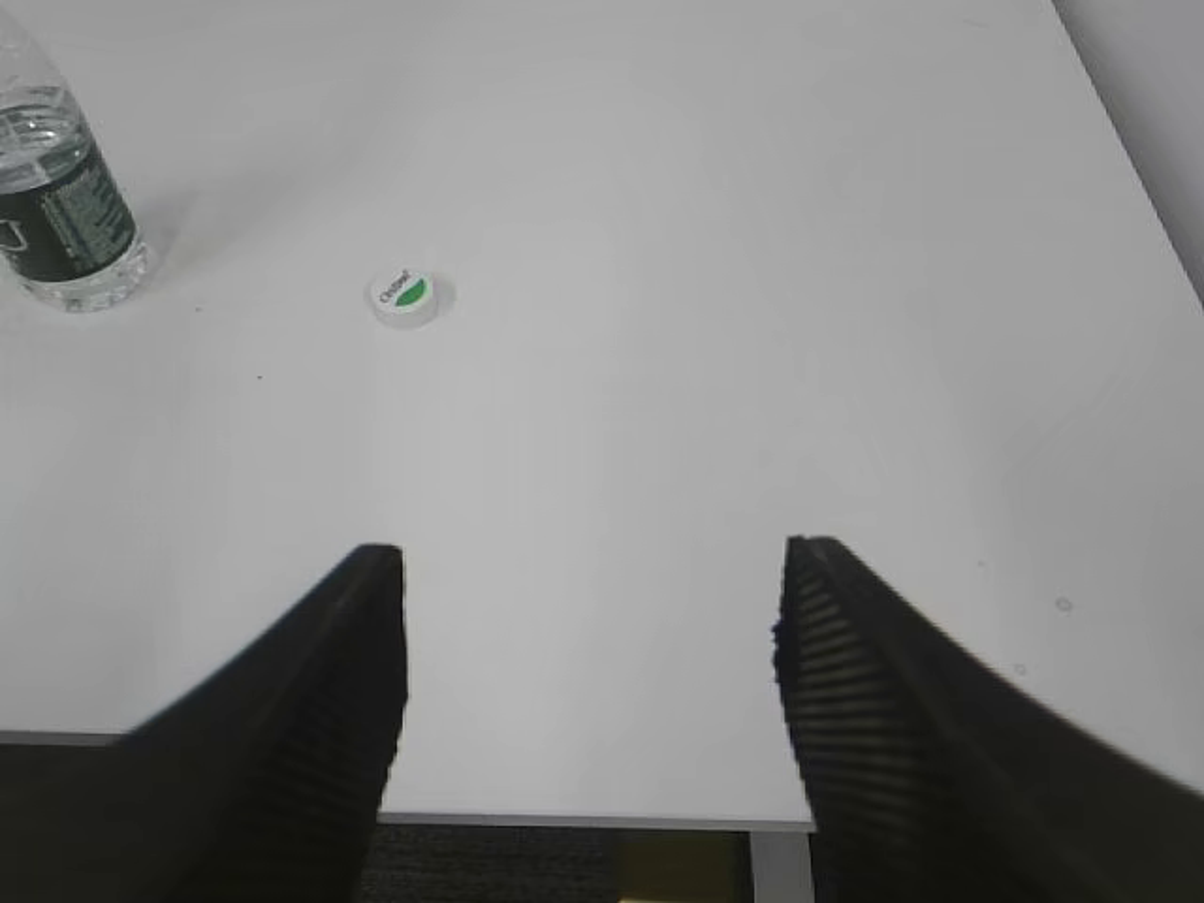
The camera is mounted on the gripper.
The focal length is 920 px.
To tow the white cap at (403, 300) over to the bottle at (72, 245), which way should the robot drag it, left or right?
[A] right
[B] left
B
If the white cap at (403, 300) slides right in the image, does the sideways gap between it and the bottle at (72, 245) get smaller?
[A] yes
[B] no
B
